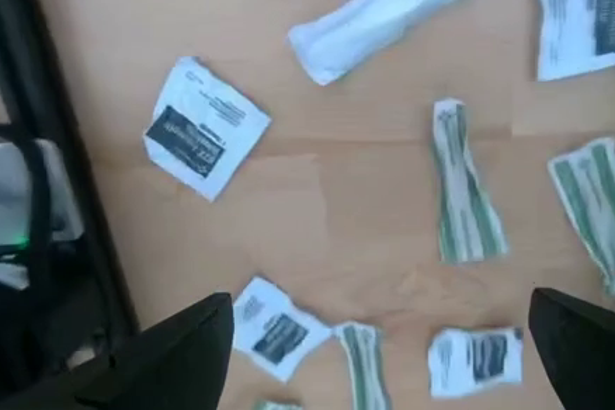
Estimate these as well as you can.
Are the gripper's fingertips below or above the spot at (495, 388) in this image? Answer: above
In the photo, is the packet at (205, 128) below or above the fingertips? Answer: above
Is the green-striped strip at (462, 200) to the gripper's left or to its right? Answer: right
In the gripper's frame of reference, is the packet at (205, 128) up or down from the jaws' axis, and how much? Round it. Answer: up 1 inch
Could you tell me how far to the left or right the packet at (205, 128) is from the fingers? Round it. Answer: left 3 inches
